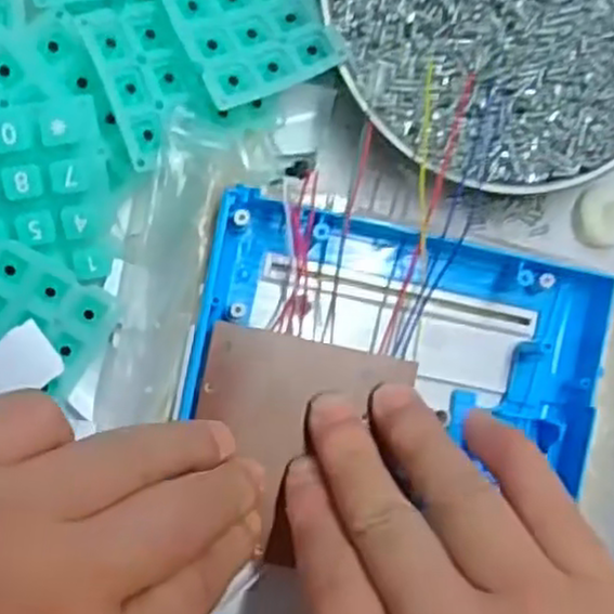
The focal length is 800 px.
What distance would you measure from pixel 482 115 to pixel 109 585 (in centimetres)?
20.6

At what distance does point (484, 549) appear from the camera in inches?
7.87

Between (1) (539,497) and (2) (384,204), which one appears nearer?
(1) (539,497)

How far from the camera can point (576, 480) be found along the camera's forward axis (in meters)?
0.263

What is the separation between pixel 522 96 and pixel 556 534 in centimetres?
15.8

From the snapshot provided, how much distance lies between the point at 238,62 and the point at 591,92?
12.2cm

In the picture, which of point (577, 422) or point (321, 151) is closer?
point (577, 422)

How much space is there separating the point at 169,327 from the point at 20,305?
50 millimetres

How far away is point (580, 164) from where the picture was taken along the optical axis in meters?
0.295

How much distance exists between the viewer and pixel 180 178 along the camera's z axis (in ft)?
0.857

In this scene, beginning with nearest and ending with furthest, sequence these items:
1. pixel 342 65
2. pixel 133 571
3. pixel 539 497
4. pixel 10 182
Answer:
pixel 133 571, pixel 539 497, pixel 10 182, pixel 342 65

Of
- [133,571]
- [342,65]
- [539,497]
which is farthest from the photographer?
[342,65]

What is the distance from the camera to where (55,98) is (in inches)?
10.08

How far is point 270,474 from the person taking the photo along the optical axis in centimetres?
25.3

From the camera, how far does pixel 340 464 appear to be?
0.235 metres

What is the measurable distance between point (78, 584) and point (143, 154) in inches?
5.59

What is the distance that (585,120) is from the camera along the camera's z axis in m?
0.293

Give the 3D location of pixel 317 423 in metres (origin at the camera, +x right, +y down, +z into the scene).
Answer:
(0.003, 0.037, 0.247)

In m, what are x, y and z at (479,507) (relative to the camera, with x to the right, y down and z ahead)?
(0.045, 0.053, 0.209)

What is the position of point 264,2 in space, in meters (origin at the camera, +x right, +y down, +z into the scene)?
(-0.015, -0.099, 0.278)

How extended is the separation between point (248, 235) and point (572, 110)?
0.401 ft

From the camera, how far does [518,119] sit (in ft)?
0.964

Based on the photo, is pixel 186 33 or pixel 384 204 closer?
pixel 186 33
